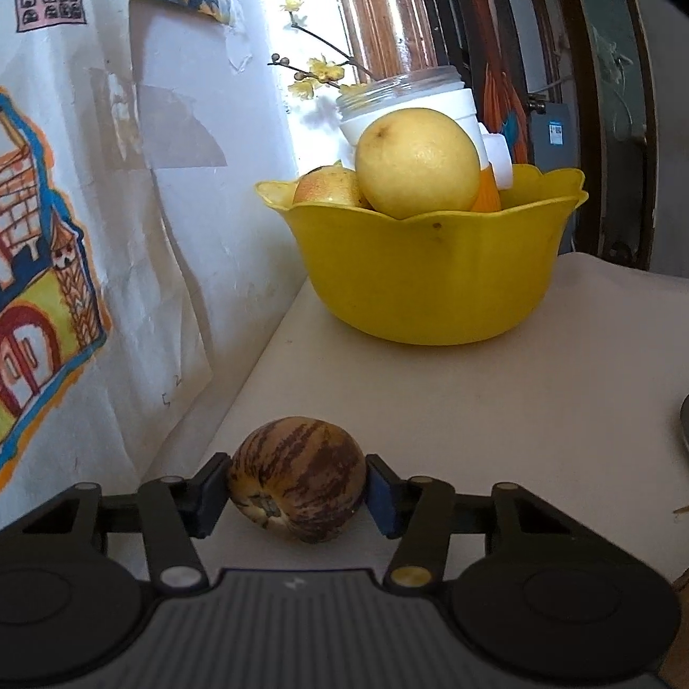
In an unmirrored copy of the camera image, which side of the brown-striped fruit located at <299, 472> would the large yellow fruit located at <417, 165> appear on: left or right?
Right
If rows were numbered upward starting from the bottom edge, which of the large yellow fruit located at <417, 165> or the brown-striped fruit located at <299, 472> would be in a higher-numbered row?
The large yellow fruit
To drag a cursor across this photo from the brown-striped fruit located at <299, 472> to the large yellow fruit located at <417, 165>, which way would you move the mouse, left or right?
Right
